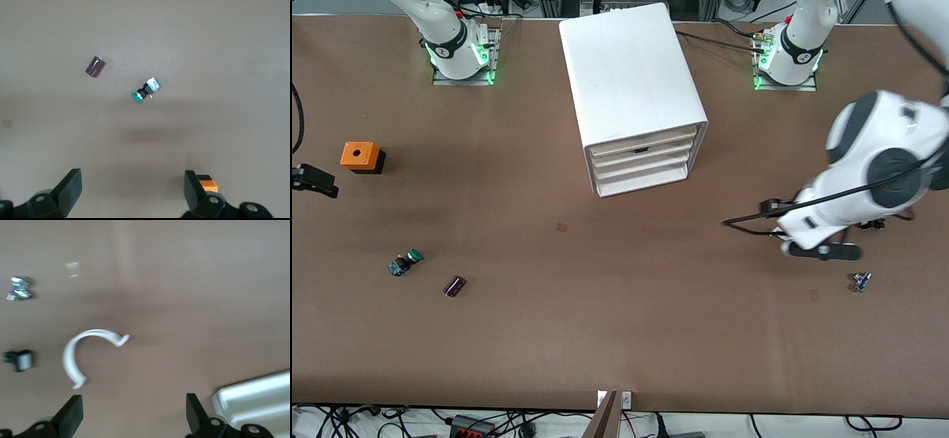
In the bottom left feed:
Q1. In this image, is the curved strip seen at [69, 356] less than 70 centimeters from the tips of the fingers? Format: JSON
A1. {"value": true}

